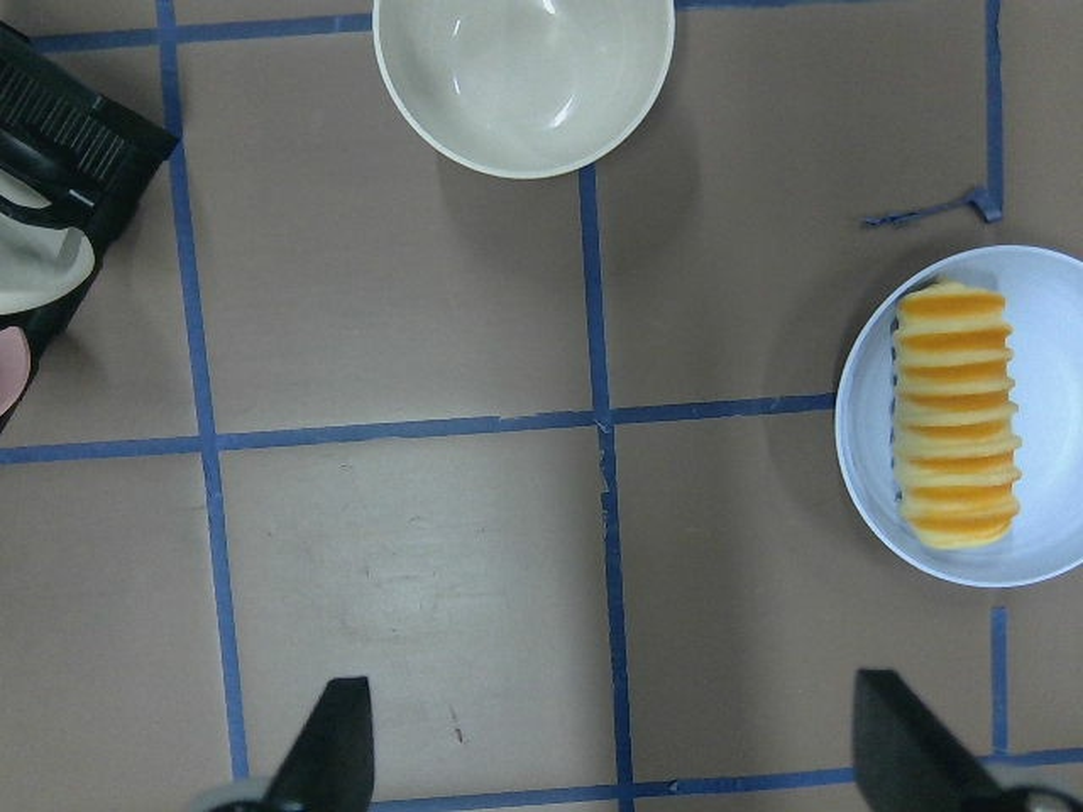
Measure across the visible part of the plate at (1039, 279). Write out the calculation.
Real size ≈ 19.1 cm
Opposite edges: (958, 254), (958, 582)
Size in the image = 582 - 254 = 328 px
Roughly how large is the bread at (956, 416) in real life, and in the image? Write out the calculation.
Real size ≈ 15.1 cm
Opposite edges: (956, 283), (956, 547)
Size in the image = 547 - 283 = 264 px
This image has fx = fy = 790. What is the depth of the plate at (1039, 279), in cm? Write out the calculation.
Distance = focal length × real size / size in the image = 790 × 19.1 / 328 = 46.0 cm
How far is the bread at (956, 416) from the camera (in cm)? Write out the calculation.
Distance = focal length × real size / size in the image = 790 × 15.1 / 264 = 45.2 cm
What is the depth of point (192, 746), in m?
0.495
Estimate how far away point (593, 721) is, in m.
0.498
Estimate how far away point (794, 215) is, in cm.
45.4
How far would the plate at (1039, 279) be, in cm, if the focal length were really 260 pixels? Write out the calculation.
Distance = focal length × real size / size in the image = 260 × 19.1 / 328 = 15.1 cm
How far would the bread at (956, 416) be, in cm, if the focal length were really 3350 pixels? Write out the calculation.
Distance = focal length × real size / size in the image = 3350 × 15.1 / 264 = 191.6 cm
